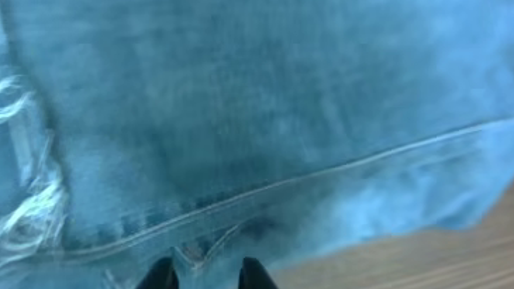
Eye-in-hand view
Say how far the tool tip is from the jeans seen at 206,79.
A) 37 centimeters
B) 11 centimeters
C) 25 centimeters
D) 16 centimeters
D) 16 centimeters
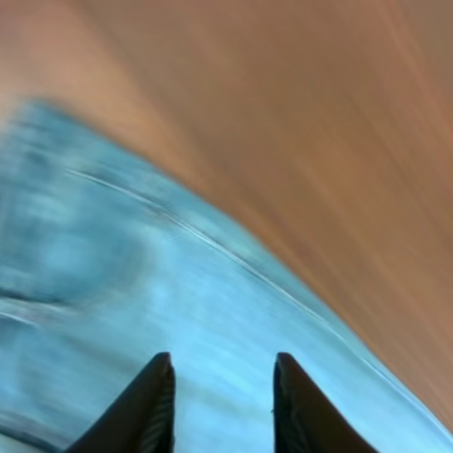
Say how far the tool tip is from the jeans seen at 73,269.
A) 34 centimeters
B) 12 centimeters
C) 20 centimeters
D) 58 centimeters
C) 20 centimeters
